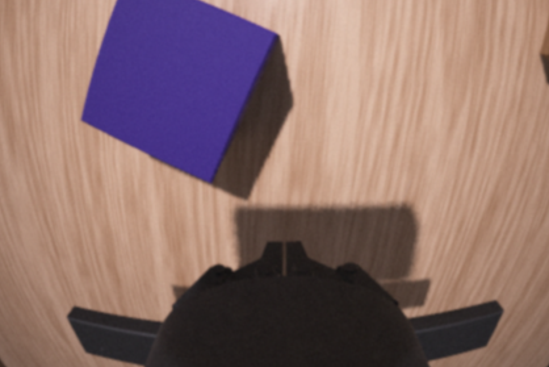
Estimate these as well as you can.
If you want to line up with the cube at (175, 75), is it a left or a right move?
Left, that's it.
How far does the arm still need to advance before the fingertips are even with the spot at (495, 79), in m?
0.019 meters along the approach axis.
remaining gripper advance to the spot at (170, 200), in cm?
About 2.3 centimeters along the axis.
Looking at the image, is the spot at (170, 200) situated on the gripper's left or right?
It's left for the spot at (170, 200).
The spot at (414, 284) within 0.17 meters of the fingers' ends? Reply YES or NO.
YES
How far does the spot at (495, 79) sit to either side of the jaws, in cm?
9.3 centimeters to the right to line up with the spot at (495, 79).
